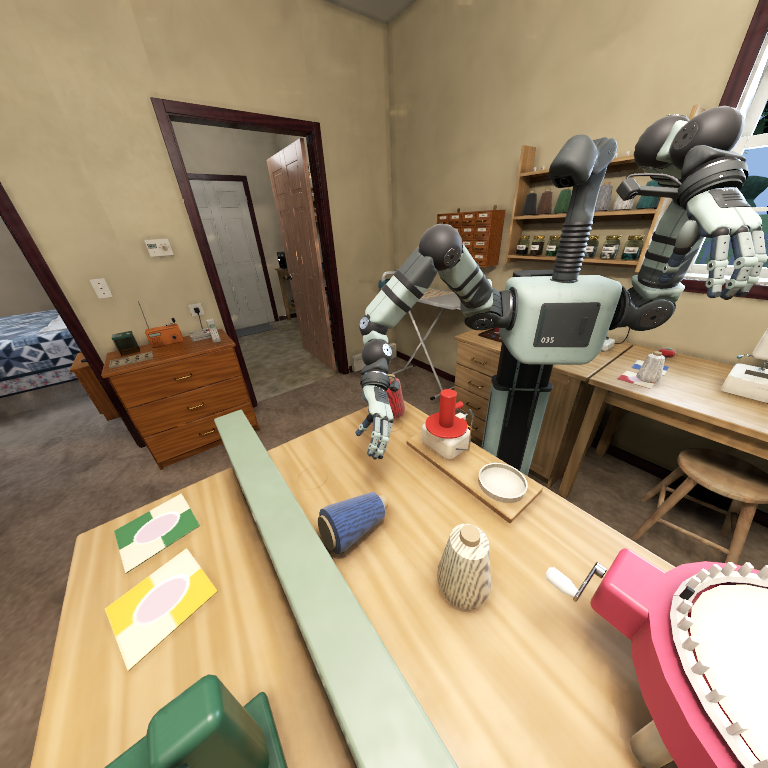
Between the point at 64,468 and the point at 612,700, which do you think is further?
the point at 64,468

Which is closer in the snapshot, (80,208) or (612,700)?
(612,700)

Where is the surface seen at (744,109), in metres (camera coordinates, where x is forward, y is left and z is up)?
(1.164, -1.451, 1.105)

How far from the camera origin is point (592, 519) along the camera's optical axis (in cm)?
55.1

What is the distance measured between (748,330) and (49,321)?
5.524 m

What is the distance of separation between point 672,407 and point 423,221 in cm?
221.6

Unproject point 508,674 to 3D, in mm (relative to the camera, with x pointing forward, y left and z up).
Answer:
(370, -159, -371)

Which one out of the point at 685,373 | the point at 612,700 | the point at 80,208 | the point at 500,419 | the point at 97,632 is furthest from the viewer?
the point at 80,208

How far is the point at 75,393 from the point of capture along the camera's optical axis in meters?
2.931

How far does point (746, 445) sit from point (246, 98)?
311.8 centimetres

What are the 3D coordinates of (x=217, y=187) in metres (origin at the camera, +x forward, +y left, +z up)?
(3.957, 2.279, 2.689)

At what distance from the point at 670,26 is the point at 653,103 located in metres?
0.244

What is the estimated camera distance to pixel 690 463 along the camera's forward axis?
4.121ft

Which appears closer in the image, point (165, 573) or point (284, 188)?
point (165, 573)

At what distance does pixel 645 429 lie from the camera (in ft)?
5.683

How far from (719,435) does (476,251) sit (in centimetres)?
161.6

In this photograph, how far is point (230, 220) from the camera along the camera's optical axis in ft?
13.724

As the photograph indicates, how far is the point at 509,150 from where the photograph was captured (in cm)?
182.2

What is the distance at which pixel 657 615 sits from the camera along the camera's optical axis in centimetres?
29.4

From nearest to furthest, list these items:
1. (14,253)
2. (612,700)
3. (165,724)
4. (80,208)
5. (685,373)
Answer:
(165,724) → (612,700) → (685,373) → (80,208) → (14,253)

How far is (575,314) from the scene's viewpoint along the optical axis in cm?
77.0

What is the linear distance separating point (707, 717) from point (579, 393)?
1.378 m

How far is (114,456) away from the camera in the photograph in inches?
84.61
